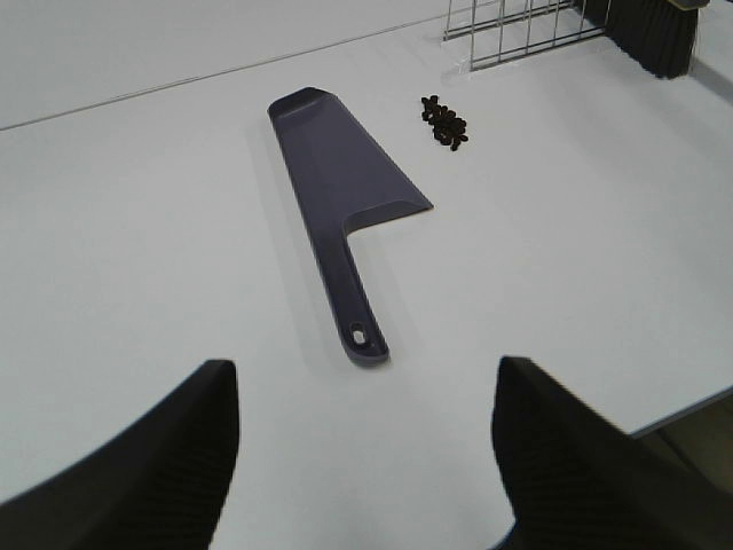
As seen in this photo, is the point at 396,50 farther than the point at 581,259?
Yes

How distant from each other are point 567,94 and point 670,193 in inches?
6.66

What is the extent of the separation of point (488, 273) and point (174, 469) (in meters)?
0.40

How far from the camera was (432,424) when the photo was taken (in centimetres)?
38.3

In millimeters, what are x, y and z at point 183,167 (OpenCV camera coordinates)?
(-185, -84, 581)

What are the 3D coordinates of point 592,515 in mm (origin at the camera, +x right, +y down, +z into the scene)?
(31, 35, 76)

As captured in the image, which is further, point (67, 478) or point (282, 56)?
point (282, 56)

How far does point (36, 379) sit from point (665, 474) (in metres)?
0.46

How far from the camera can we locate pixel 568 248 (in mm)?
477

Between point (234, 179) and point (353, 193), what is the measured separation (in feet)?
0.41

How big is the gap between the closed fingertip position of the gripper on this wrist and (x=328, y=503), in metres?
0.27

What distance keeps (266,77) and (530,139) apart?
32.3cm

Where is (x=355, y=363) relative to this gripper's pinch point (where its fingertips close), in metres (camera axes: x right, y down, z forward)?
(-0.006, 0.052, 0.296)

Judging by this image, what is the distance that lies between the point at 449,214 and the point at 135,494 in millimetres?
458

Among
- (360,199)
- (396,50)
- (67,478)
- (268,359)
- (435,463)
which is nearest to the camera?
(67,478)

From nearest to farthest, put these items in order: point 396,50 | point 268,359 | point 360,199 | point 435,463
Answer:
point 435,463 → point 268,359 → point 360,199 → point 396,50

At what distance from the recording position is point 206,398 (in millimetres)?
98

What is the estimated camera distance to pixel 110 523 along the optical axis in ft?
0.21

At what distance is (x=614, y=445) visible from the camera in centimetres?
8.4

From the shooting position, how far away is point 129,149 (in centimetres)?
60.7

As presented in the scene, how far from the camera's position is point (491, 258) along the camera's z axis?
475 millimetres

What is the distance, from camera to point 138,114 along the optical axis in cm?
65.0

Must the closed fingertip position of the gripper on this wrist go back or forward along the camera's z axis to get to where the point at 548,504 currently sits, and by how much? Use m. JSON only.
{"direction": "back", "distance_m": 0.028}

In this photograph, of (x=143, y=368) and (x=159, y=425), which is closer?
(x=159, y=425)

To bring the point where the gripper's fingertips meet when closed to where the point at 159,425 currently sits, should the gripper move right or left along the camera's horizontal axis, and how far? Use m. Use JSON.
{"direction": "left", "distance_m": 0.032}

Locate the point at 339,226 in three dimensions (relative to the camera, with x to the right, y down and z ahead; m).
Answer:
(-0.022, -0.021, 0.505)

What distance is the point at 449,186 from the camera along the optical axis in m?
0.54
